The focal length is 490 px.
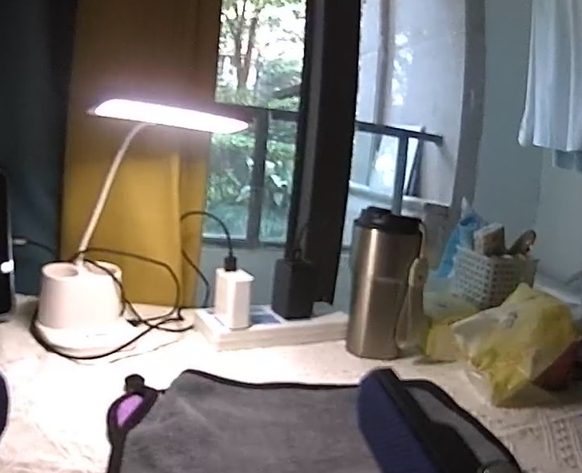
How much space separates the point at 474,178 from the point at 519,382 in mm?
2146

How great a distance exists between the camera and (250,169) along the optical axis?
2290 millimetres

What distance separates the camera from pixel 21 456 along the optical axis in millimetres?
270

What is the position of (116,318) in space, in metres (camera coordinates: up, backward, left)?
(-0.093, -0.519, 0.194)

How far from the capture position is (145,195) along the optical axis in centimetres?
52.5

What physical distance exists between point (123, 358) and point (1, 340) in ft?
0.428

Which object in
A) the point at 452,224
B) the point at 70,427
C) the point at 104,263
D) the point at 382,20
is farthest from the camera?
the point at 382,20

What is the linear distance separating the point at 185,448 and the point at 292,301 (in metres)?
0.288

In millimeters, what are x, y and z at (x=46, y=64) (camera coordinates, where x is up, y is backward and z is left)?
(199, -479, 267)

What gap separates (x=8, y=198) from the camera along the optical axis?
1.648ft

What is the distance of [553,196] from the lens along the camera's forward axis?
245.3 centimetres

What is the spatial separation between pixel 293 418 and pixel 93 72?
408mm

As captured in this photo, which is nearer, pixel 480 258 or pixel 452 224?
pixel 480 258

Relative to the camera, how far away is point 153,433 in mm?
305

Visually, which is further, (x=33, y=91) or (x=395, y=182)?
(x=395, y=182)

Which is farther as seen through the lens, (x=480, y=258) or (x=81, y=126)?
(x=480, y=258)

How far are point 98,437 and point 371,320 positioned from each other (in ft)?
1.068

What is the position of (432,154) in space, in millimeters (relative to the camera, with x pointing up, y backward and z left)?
(434, -2546, -773)

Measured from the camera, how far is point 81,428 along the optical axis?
0.322 meters

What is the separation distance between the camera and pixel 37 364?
40.0cm

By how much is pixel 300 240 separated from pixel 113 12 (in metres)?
0.427

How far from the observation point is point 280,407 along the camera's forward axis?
399mm

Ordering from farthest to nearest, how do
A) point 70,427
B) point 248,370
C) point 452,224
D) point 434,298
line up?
point 452,224 > point 434,298 > point 248,370 > point 70,427
